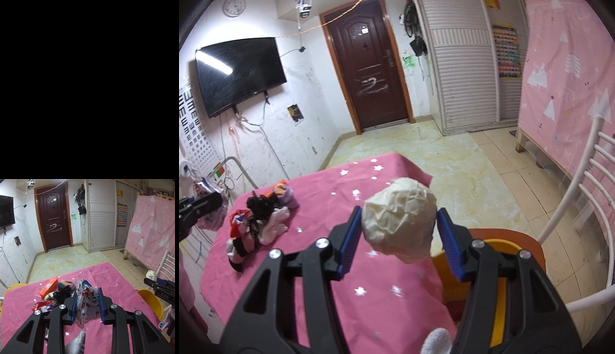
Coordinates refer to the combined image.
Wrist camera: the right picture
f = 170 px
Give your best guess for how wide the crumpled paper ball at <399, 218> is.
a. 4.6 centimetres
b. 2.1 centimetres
a.
